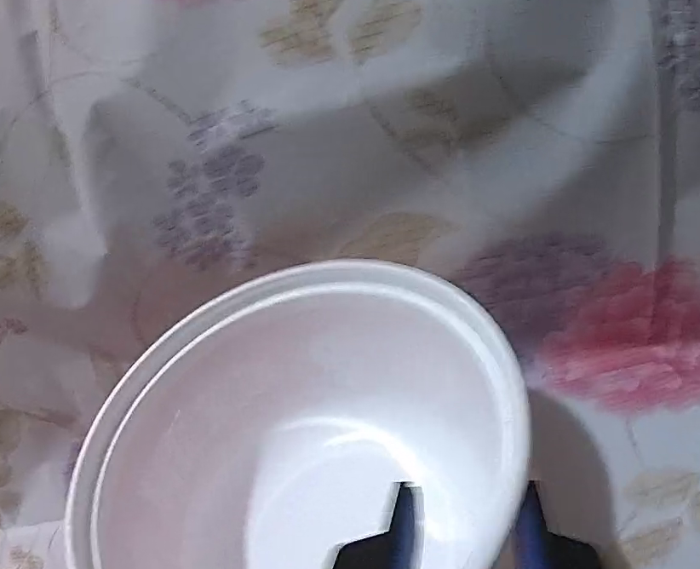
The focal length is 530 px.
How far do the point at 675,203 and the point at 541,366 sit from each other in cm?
9.2

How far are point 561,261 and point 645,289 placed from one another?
0.131ft

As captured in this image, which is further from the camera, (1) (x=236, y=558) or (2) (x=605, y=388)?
(2) (x=605, y=388)

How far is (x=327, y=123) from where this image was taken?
0.173 metres

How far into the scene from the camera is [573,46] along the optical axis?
14.6 centimetres

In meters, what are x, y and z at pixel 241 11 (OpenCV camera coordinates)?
(-0.041, -0.092, 0.159)

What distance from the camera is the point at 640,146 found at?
0.159 meters

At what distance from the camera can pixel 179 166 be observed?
0.608 ft

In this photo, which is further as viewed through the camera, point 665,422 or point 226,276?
point 226,276

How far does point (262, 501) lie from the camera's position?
0.585 feet

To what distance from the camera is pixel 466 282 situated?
203 millimetres

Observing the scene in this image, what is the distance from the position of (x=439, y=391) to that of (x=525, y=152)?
0.086 metres

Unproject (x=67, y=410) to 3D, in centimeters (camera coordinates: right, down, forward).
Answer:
(-16.0, 6.0, 25.6)

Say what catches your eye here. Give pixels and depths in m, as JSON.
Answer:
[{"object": "bowl", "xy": [306, 446], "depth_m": 0.185}]

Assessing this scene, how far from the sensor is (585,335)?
0.680 ft

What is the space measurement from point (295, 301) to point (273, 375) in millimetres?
28

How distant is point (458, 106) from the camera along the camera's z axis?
0.540 feet

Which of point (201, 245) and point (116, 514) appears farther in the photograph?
point (201, 245)
